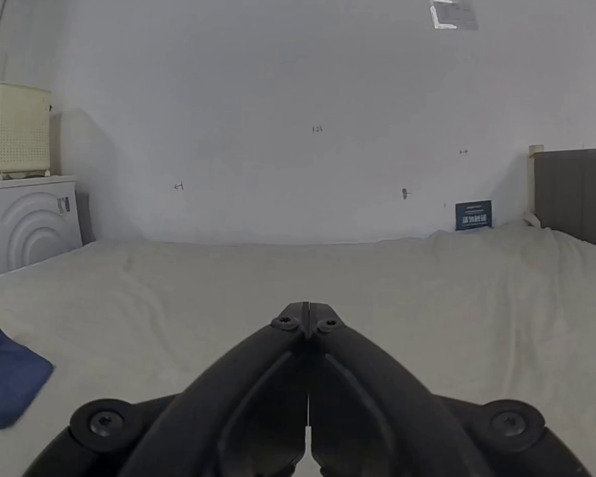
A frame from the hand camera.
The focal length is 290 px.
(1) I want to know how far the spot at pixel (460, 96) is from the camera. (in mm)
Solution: Around 984 mm.
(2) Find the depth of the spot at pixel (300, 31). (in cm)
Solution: Approximately 100 cm.
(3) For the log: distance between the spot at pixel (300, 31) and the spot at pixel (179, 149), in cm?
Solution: ~76 cm
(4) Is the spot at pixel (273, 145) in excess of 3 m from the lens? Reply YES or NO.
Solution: NO
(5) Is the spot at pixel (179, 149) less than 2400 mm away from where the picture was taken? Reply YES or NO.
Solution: YES
